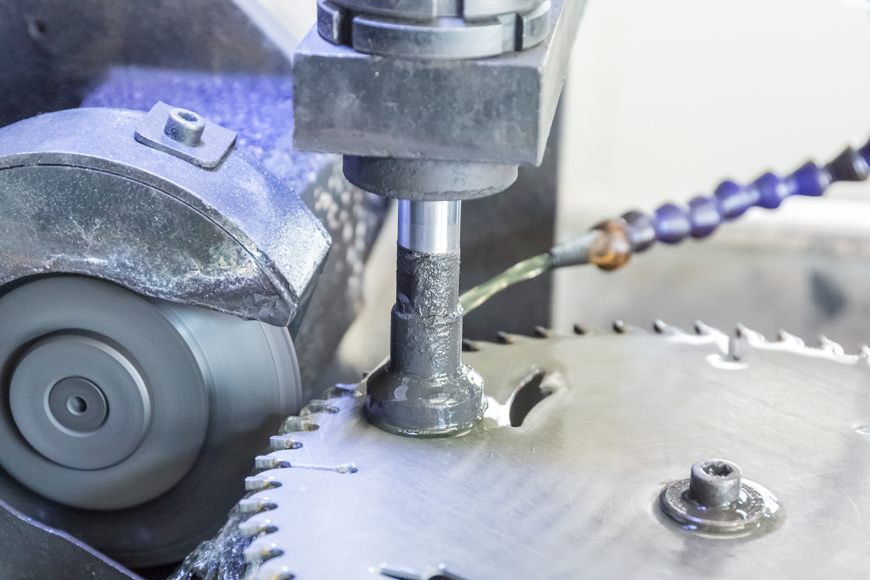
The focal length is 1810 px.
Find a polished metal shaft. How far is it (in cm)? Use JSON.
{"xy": [426, 332], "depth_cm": 59.1}
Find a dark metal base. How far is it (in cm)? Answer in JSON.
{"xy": [425, 403], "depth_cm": 59.6}
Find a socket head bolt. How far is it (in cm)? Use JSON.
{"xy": [717, 501], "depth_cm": 55.9}
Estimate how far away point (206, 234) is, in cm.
56.8
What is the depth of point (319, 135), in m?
0.537
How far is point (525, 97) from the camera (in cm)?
52.2
